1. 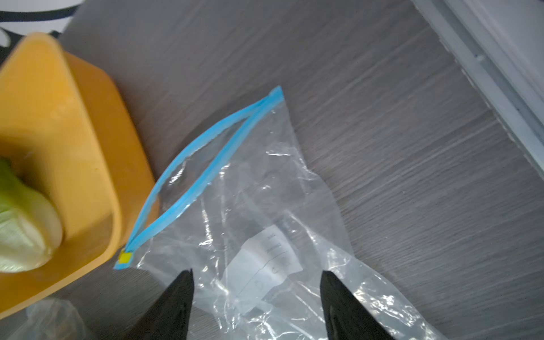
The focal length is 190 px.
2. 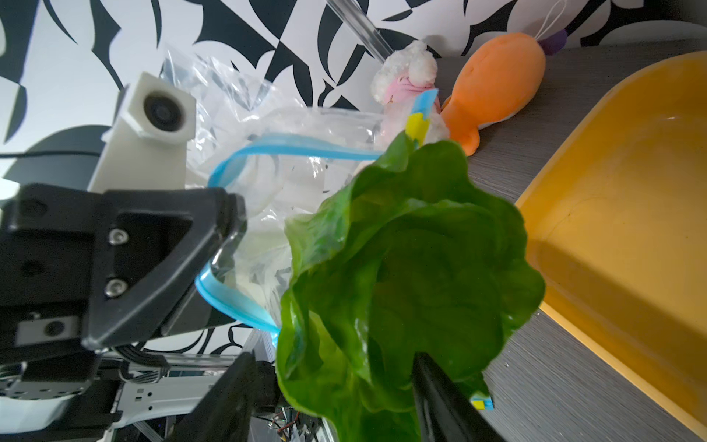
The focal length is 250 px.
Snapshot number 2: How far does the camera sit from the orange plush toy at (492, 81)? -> around 33.5 cm
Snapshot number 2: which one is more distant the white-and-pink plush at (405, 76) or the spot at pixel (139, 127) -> the white-and-pink plush at (405, 76)
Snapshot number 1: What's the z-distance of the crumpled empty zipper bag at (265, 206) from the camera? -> around 20.5 cm
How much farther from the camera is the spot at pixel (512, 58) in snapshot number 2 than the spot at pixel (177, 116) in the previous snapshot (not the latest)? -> 8.6 cm
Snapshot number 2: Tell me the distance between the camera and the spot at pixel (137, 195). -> around 11.0 cm
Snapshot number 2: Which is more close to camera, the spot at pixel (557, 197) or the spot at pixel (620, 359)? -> the spot at pixel (620, 359)
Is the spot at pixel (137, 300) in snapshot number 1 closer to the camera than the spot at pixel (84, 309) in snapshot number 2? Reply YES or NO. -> NO
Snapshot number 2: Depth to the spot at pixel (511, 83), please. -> around 32.6 cm
